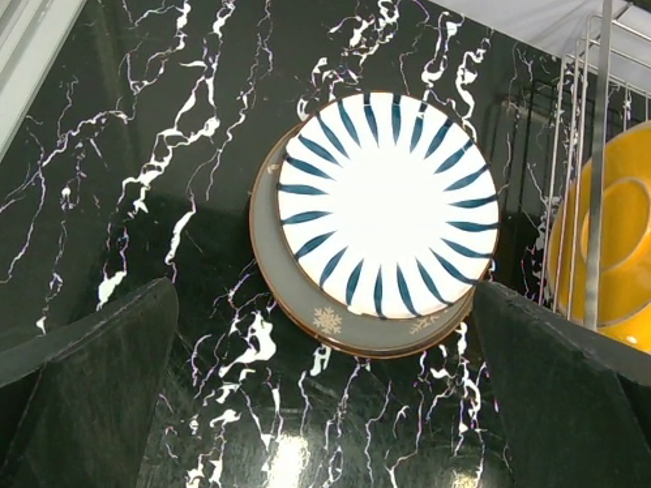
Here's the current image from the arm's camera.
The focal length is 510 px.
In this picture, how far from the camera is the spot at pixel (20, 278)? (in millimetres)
383 millimetres
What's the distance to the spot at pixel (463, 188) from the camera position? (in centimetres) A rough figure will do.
46 centimetres
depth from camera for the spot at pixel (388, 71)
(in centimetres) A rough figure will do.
52 centimetres
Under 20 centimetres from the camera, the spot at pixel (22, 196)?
no
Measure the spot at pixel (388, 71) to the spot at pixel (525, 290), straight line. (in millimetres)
262 millimetres
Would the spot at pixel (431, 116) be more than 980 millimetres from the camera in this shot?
no
